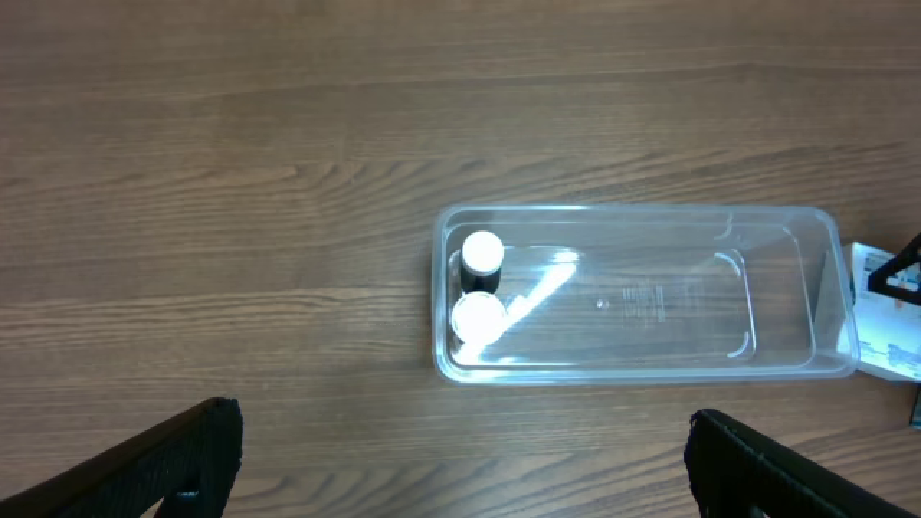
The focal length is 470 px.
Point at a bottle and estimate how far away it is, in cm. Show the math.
Location: (481, 251)
Edges: (460, 260), (502, 263)
Size in the image = sqrt((502 - 460)^2 + (263 - 260)^2) = 42 px
Real size: about 2.9 cm
Distance from the camera = focal length * real size / size in the image = 470 * 2.9 / 42 = 32.5 cm
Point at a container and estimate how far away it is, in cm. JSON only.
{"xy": [656, 294], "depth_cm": 44.8}
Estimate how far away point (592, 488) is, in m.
0.407
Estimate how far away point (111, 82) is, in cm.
46.6
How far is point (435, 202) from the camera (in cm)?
45.6
